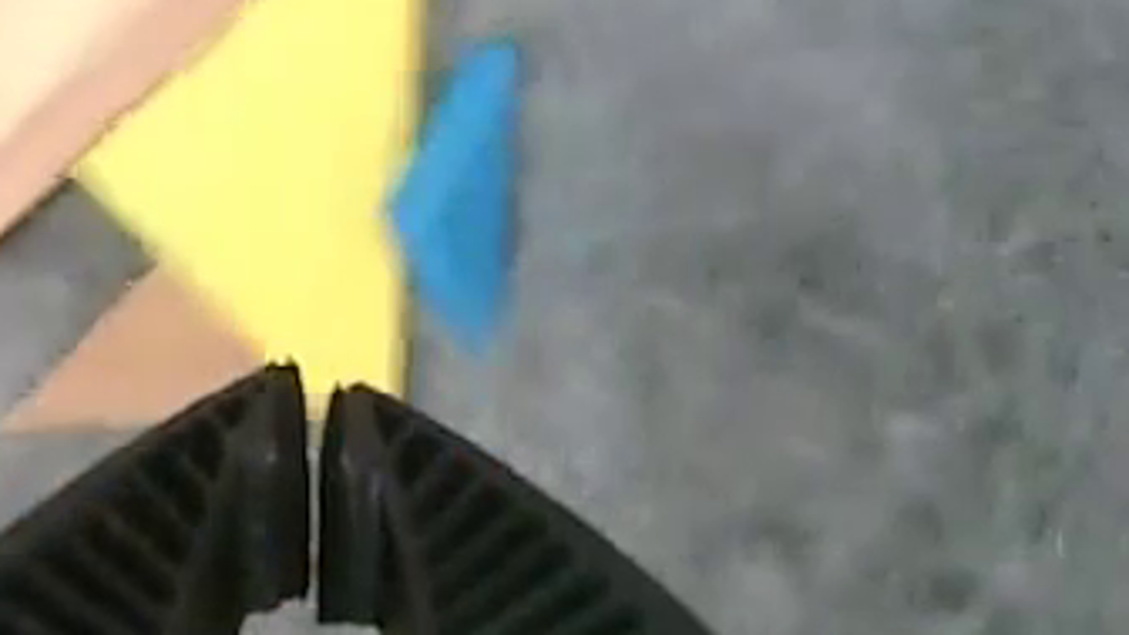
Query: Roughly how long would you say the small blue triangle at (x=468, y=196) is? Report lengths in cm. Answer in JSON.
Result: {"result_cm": 4.5}
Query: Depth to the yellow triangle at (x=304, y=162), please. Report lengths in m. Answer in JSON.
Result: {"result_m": 0.229}
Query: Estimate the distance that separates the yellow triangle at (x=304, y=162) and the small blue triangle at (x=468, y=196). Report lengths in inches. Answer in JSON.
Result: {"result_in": 1.0}
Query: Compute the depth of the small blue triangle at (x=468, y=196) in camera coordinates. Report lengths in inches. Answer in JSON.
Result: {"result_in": 9.0}
